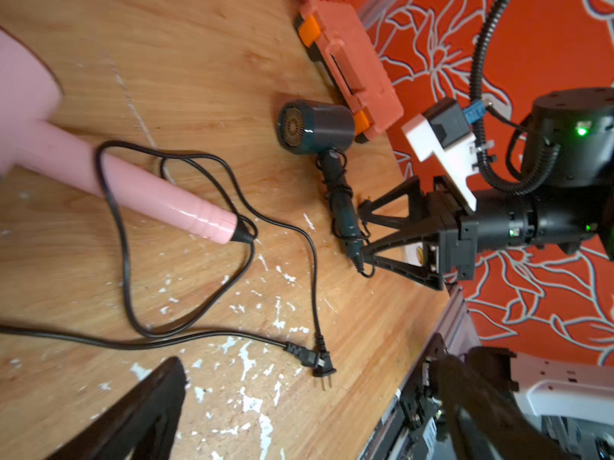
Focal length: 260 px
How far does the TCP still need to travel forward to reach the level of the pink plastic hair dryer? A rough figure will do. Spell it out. Ten centimetres
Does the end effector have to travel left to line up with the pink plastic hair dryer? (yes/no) Yes
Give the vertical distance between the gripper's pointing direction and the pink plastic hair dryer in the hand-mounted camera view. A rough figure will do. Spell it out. Up eight centimetres
